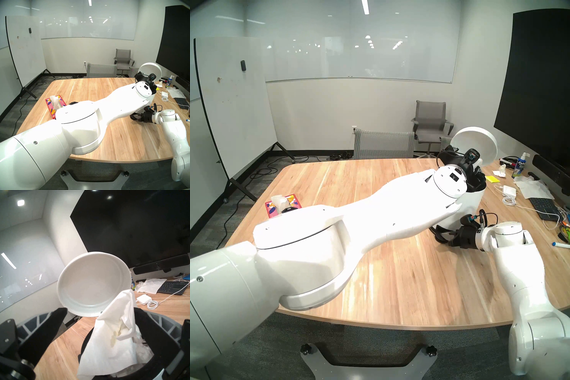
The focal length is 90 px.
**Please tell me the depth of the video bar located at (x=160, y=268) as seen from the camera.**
Measured from the camera, the video bar located at (x=160, y=268) is 0.67 metres away.

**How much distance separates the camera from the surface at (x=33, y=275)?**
Measured from the camera, the surface at (x=33, y=275) is 2.12 metres away.

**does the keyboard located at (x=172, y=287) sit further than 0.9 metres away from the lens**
no

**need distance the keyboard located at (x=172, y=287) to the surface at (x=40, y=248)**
The vector from the keyboard located at (x=172, y=287) to the surface at (x=40, y=248) has a length of 2.73 metres.

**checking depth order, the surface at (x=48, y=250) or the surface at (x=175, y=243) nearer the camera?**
Of the two, the surface at (x=48, y=250) and the surface at (x=175, y=243), the one nearest the camera is the surface at (x=175, y=243).

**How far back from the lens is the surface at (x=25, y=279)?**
The range from the camera to the surface at (x=25, y=279) is 2.03 metres.

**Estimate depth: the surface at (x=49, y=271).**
The range from the camera to the surface at (x=49, y=271) is 2.32 metres.

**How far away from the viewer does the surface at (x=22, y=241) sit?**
From where the picture was taken, the surface at (x=22, y=241) is about 2.02 metres away.

